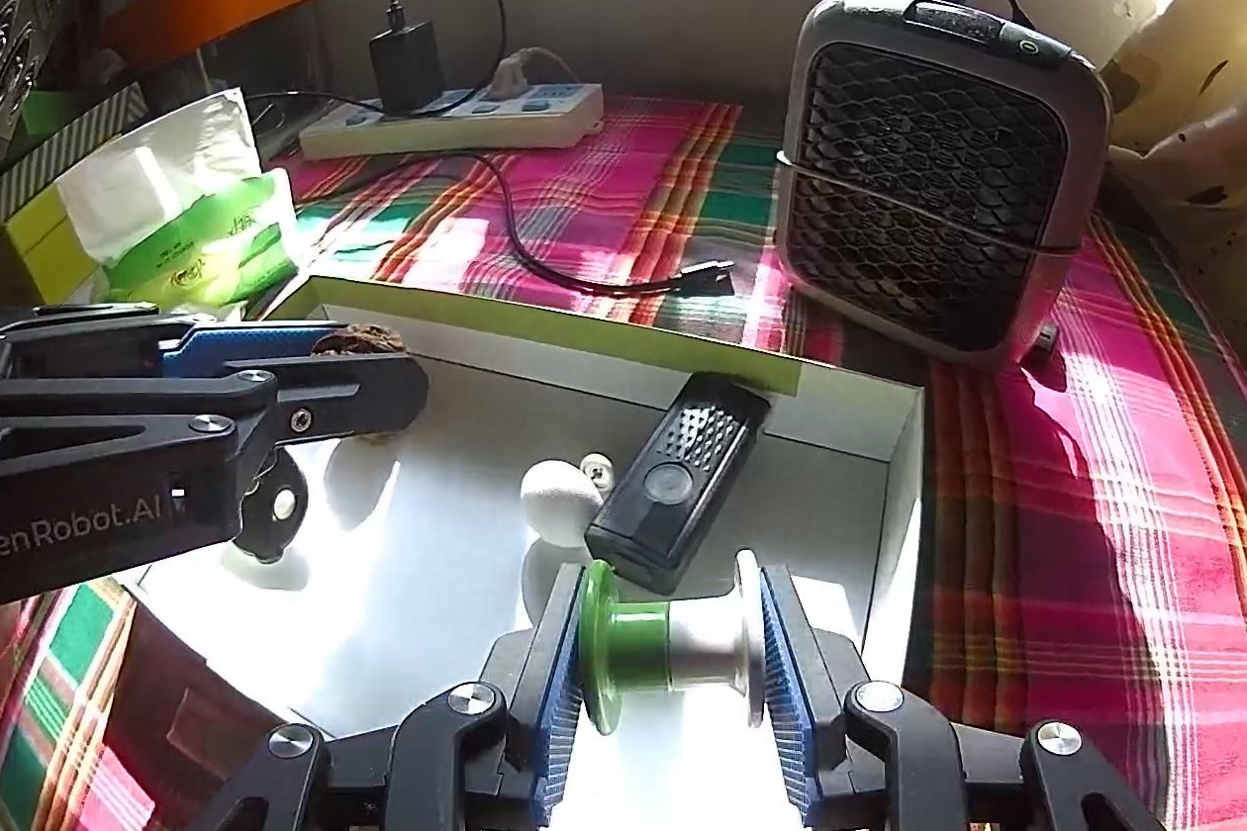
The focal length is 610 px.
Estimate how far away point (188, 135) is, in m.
0.23
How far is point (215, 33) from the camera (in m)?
0.35
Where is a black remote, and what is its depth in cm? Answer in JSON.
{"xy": [651, 526], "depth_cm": 15.5}
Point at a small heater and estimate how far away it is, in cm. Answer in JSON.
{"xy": [943, 155], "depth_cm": 16.9}
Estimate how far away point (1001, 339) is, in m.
0.20
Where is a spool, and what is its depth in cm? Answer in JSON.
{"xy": [629, 642], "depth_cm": 9.9}
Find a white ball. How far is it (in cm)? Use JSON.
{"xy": [563, 500], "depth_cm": 16.1}
